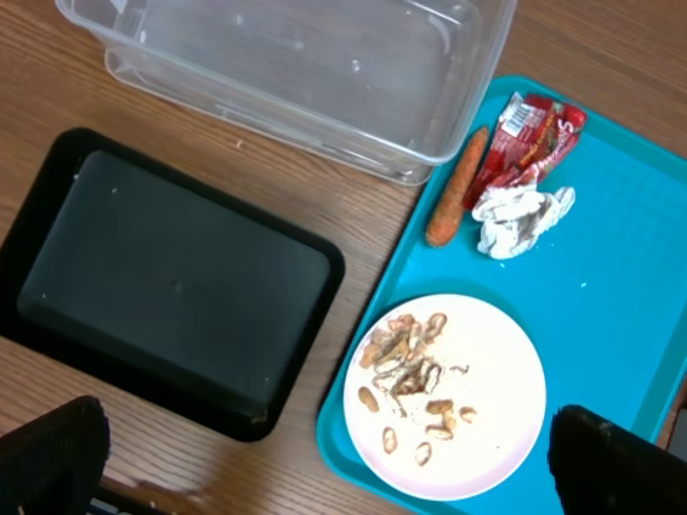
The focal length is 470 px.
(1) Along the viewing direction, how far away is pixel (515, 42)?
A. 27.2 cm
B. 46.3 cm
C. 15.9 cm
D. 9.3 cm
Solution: B
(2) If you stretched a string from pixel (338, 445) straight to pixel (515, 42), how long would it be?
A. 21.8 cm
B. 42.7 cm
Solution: B
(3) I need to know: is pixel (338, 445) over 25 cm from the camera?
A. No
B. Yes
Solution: B
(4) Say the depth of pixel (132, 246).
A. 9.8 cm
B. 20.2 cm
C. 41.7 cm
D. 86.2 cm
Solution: C
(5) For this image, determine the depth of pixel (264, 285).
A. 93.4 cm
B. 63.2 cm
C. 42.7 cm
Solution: C
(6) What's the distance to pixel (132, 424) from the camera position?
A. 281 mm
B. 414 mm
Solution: B
